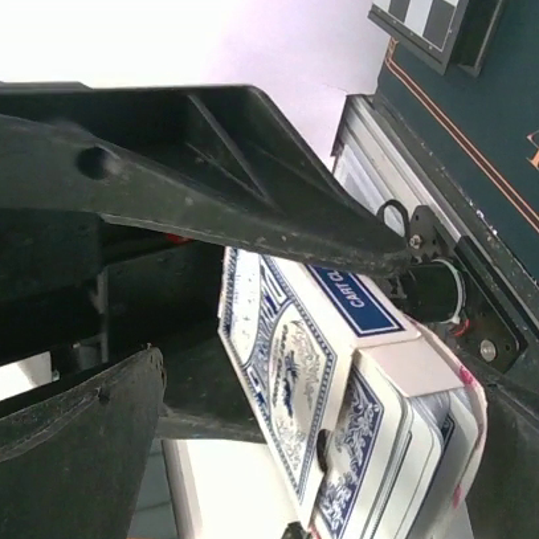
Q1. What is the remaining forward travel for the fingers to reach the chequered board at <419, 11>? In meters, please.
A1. 0.42 m

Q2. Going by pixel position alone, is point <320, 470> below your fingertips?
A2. yes

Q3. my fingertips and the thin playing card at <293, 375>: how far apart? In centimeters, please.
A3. 1 cm

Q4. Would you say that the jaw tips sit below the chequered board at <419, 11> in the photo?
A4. yes

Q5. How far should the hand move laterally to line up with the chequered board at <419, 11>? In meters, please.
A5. right 0.10 m

